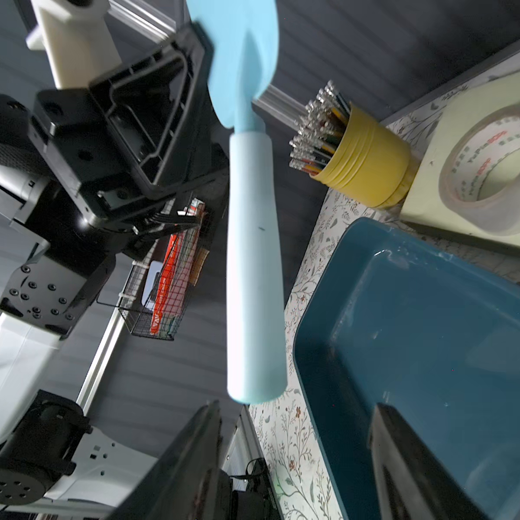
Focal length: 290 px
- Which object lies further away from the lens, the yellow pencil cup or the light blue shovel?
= yellow pencil cup
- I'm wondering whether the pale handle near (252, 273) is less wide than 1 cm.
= no
